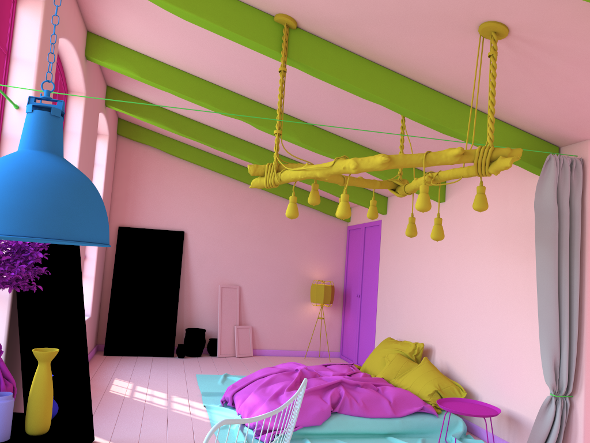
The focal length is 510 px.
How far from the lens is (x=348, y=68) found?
13.9 feet

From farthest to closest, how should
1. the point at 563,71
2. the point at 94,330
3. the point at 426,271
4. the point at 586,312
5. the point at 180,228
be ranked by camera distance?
the point at 180,228 → the point at 94,330 → the point at 426,271 → the point at 586,312 → the point at 563,71

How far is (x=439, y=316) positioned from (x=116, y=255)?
5576 millimetres

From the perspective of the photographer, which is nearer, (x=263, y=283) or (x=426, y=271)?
(x=426, y=271)

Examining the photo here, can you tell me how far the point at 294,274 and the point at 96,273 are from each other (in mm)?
3588

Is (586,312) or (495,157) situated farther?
(586,312)

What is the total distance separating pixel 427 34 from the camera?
3.66m

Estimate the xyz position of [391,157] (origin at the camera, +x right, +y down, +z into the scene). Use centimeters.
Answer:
(63, -45, 334)

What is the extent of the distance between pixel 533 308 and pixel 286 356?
5.67m

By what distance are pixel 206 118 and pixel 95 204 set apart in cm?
589

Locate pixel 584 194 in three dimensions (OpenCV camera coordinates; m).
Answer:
(2.47, -0.28, 4.36)

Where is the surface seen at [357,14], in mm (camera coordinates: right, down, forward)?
(453, -1541, 3706)

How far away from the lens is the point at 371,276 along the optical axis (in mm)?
8791

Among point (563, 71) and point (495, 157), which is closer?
point (495, 157)

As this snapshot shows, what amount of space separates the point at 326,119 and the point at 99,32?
267 centimetres

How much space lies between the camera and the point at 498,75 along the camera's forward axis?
3876mm

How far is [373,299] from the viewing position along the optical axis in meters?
8.63

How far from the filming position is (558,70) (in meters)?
3.57

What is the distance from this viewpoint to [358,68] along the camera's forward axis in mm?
4245

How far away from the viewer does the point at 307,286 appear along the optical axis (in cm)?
990

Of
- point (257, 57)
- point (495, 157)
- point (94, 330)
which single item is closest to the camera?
point (495, 157)

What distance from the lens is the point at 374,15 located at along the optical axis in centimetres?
365

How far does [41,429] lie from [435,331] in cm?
516
